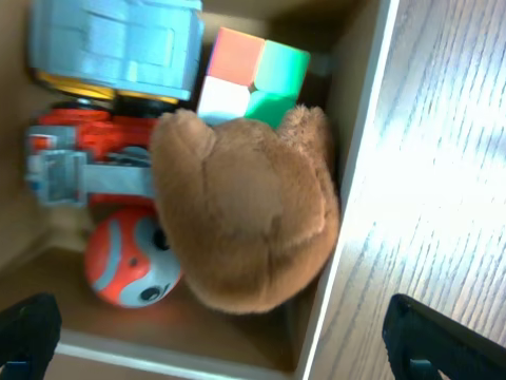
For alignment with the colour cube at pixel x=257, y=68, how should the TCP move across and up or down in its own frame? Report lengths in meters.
The gripper should go 0.022m to the right and 0.051m up.
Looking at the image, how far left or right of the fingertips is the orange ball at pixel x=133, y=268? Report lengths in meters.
Close to 0.043m to the left.
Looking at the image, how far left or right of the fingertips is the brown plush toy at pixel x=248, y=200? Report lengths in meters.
Close to 0.014m to the right.
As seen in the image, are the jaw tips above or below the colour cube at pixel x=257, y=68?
In the image, the jaw tips are below the colour cube at pixel x=257, y=68.
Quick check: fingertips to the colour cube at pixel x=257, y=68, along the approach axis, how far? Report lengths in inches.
4.5in in the pointing direction.
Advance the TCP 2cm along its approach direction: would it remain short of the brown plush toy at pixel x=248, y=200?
Yep
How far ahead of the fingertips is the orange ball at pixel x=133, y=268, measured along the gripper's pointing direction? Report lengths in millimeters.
Still 73mm.
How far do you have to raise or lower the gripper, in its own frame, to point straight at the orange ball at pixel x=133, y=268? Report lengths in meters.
For the arm to point straight at the orange ball at pixel x=133, y=268, its up/down shift in the tool frame is 0.044m down.
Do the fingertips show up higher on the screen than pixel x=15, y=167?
Nope.
